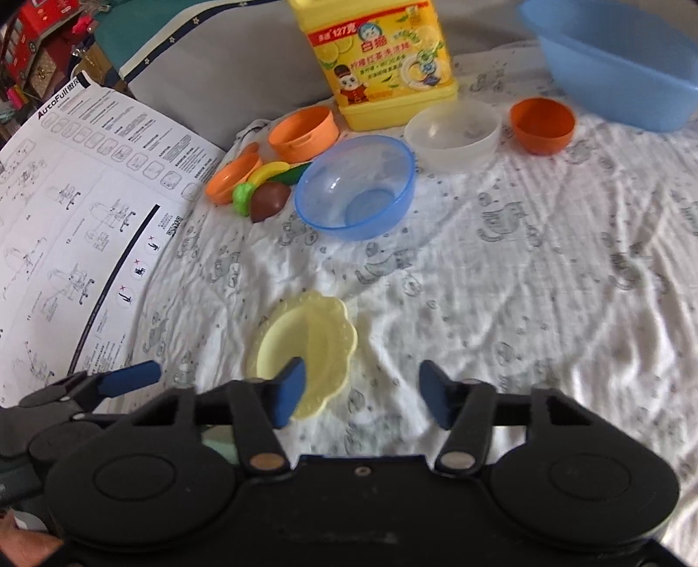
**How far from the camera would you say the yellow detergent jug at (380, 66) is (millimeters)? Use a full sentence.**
The z-distance from the camera to the yellow detergent jug at (380, 66) is 295 mm.

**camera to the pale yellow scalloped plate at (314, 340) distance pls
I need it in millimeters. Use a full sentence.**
Measured from the camera, the pale yellow scalloped plate at (314, 340) is 229 mm away.

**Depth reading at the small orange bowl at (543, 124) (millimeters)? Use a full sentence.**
Along the camera's viewing axis, the small orange bowl at (543, 124) is 252 mm out.

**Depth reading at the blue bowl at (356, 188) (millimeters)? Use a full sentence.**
Relative to the camera, the blue bowl at (356, 188) sits at a depth of 308 mm.

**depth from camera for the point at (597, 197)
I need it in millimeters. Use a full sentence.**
In this image, the depth of the point at (597, 197) is roughly 211 mm.

